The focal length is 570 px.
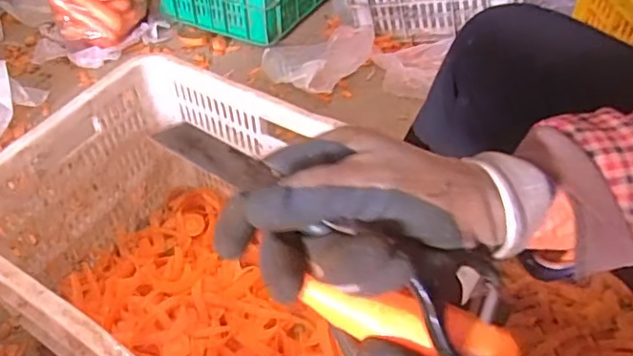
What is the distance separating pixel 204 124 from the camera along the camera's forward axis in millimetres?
790

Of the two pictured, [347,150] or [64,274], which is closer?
[347,150]

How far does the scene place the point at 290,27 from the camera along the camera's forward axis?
1.287 meters

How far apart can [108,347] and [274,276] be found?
0.888ft

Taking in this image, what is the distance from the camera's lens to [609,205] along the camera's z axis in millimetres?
324

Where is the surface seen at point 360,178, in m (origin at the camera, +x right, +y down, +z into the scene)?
(0.019, -0.001, 0.278)

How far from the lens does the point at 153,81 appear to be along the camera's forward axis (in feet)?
2.557

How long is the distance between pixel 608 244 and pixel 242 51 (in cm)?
100.6

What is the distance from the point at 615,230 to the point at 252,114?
46.2cm

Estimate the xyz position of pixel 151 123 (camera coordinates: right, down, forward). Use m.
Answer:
(-0.250, -0.083, 0.820)

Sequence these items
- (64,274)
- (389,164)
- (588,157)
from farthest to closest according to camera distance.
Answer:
(64,274) → (588,157) → (389,164)

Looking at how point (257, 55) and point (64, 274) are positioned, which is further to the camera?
point (257, 55)

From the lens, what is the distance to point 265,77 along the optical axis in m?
1.143

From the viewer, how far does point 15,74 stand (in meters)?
1.205

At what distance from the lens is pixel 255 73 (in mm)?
1162

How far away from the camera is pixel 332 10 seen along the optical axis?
1.325 meters

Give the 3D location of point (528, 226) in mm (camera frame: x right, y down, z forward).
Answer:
(108, 24, 315)

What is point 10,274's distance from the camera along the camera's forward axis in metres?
0.522

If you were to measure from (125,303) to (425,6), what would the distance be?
806 mm

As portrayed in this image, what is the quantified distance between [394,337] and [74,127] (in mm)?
548

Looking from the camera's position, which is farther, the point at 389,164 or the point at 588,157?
the point at 588,157

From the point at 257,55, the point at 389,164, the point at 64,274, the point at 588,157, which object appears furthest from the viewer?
the point at 257,55

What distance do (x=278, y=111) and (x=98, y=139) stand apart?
0.260 meters
